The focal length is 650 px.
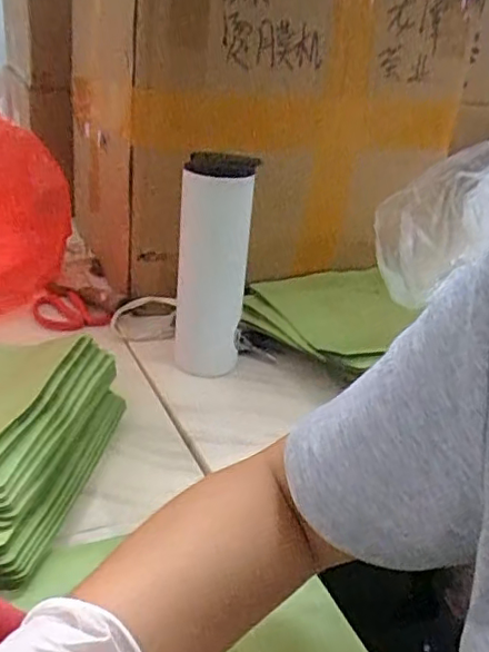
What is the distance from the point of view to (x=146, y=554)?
28.4cm

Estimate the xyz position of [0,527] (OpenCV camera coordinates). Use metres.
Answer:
(-0.154, 0.128, 0.403)

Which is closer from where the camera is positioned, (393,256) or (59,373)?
(59,373)

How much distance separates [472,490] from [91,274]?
69.3cm

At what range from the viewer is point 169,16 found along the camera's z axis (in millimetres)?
684

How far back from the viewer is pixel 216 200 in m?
0.598

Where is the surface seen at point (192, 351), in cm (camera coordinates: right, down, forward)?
(-5.3, 2.6, 66.4)

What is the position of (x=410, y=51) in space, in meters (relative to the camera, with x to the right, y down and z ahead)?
(0.200, -0.329, 0.794)

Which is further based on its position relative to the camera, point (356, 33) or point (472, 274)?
point (356, 33)

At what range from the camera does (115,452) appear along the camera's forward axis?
55.2cm

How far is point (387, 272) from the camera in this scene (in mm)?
705

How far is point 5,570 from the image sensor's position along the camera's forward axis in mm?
396

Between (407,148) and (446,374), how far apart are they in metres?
0.651

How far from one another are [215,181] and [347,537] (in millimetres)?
373

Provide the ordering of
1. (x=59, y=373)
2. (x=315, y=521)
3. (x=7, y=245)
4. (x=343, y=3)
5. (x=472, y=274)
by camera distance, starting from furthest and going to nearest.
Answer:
1. (x=7, y=245)
2. (x=343, y=3)
3. (x=59, y=373)
4. (x=315, y=521)
5. (x=472, y=274)

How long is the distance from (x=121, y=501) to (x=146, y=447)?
0.070m

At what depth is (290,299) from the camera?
0.800 m

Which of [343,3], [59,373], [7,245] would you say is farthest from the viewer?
[7,245]

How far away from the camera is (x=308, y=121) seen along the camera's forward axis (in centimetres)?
77.3

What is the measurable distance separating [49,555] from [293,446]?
205mm

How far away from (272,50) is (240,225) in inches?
8.51

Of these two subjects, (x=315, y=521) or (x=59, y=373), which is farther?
(x=59, y=373)

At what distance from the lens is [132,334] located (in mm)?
739
